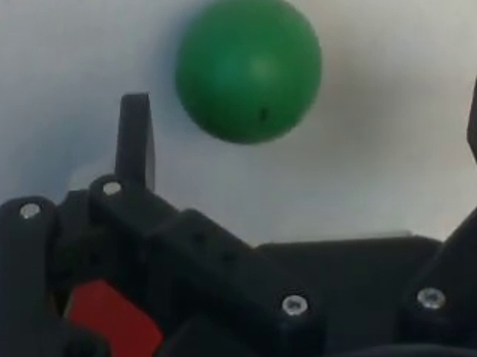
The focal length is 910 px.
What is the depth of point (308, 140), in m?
0.312
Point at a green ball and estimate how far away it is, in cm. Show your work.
Position in the image: (248, 65)
Edge pixels: (176, 66), (321, 66)
Size in the image = 321 - 176 = 145 px
Real size: about 4.2 cm
Distance from the camera = focal length * real size / size in the image = 910 * 4.2 / 145 = 26.4 cm
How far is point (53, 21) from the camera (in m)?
0.284
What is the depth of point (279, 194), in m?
0.327
